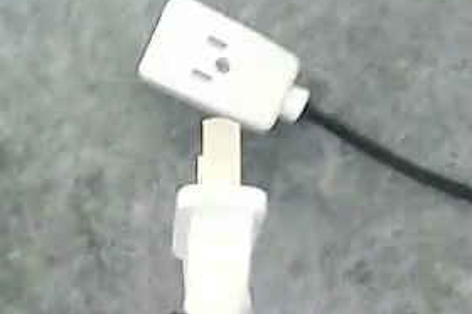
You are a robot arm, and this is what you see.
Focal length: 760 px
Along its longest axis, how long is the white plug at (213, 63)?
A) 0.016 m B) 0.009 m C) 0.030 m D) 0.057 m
D)
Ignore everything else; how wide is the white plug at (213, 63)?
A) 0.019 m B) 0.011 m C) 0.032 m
C)
